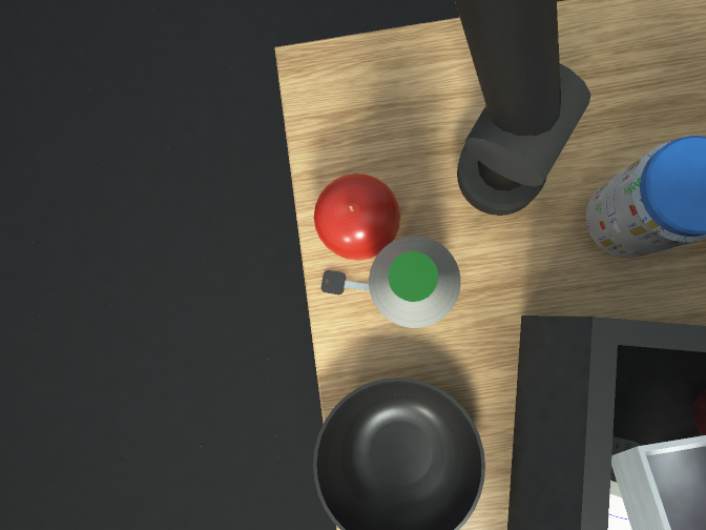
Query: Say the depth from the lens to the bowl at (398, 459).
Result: 0.507 metres
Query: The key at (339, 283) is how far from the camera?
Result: 0.527 metres
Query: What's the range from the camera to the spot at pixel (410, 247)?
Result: 0.377 metres
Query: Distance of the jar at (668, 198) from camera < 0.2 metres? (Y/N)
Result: N
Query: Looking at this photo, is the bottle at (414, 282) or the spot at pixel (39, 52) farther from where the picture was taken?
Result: the spot at pixel (39, 52)
